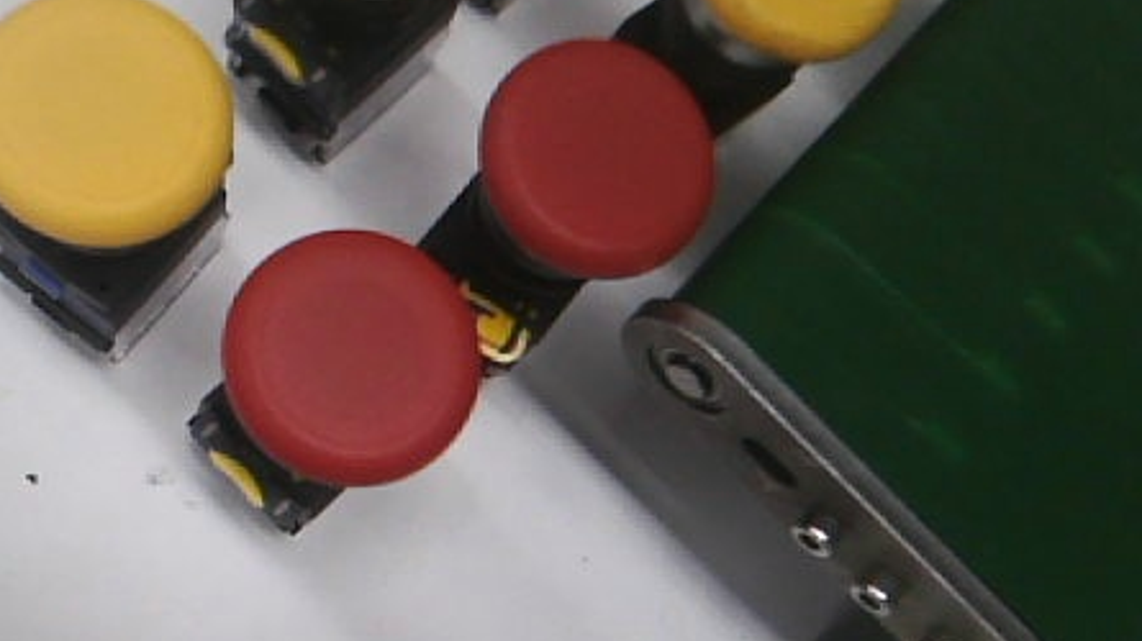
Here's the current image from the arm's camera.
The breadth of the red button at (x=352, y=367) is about 3.7 cm.
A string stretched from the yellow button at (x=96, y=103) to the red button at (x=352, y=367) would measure 5.2 cm.
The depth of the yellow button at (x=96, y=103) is 18.0 cm.
